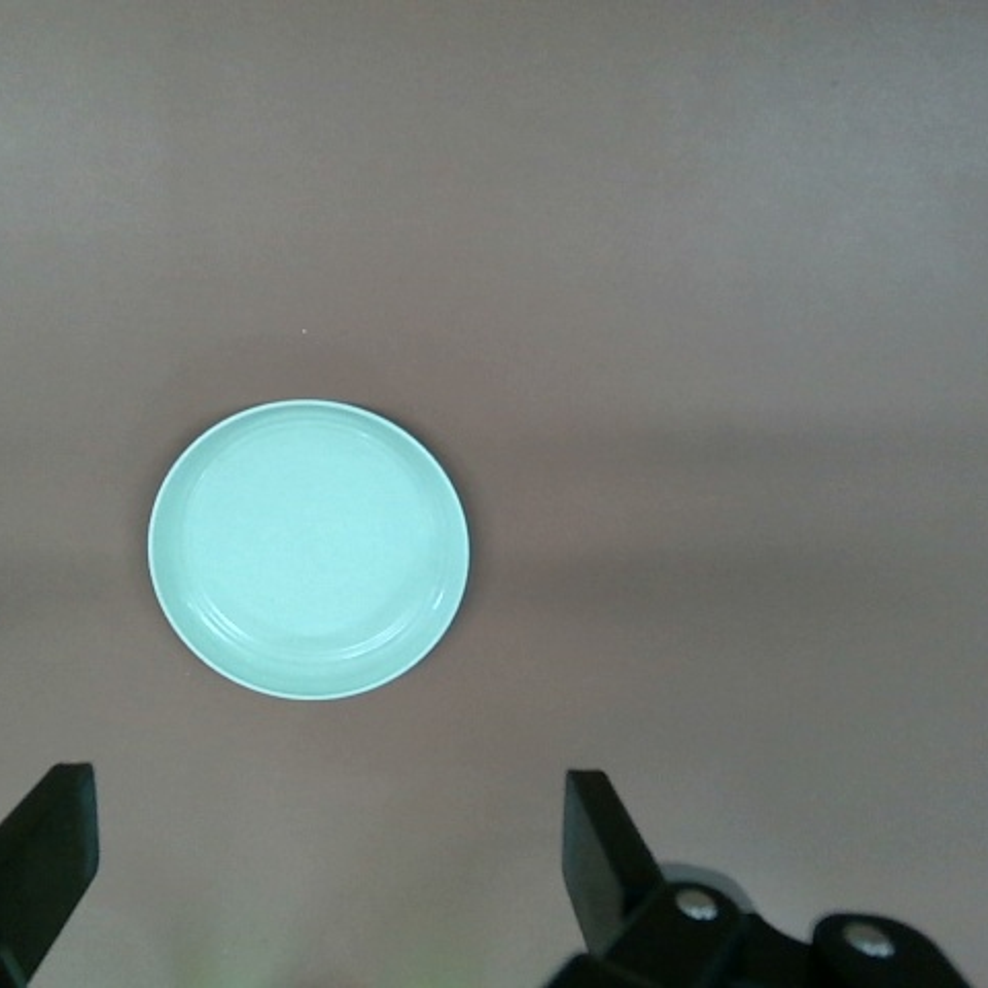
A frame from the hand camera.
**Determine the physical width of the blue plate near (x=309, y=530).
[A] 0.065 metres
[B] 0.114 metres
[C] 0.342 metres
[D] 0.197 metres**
D

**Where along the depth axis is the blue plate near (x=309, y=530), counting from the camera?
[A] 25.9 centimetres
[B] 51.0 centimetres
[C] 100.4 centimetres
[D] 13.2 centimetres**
B

